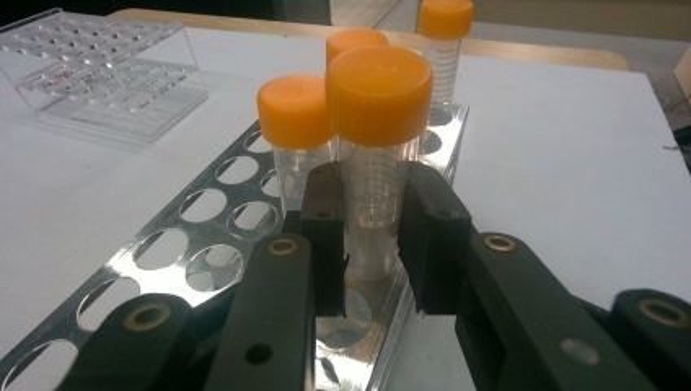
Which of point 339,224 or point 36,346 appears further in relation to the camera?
point 36,346

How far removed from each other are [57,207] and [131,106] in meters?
0.094

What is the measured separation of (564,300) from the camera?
57mm

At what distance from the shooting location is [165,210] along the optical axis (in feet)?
0.464

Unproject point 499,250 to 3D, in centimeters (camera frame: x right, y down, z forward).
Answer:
(3.1, 1.1, 7.1)

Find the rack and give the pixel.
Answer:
(204, 237)

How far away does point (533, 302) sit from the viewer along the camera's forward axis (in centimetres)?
5.7

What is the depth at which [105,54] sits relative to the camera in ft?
0.892

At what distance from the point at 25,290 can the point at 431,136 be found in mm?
244

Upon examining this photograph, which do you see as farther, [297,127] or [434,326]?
[434,326]

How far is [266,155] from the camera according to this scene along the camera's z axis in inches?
6.44

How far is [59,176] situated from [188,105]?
0.120 m

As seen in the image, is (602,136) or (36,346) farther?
(602,136)

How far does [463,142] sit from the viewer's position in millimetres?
284

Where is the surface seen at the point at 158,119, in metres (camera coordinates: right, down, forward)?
(-0.162, -0.066, 0.307)

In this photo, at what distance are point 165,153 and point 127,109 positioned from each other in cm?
5.1

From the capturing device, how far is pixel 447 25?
13.9 centimetres

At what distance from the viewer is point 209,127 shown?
0.317 m
